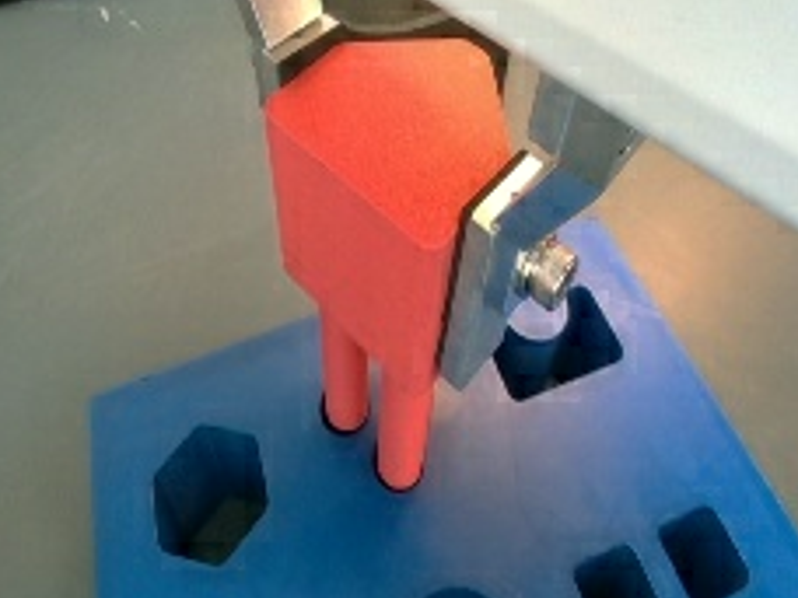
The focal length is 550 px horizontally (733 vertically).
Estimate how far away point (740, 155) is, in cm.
6.1
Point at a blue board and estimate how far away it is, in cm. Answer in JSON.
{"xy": [586, 519], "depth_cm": 18.7}
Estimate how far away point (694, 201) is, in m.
0.319
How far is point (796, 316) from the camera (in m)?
0.282
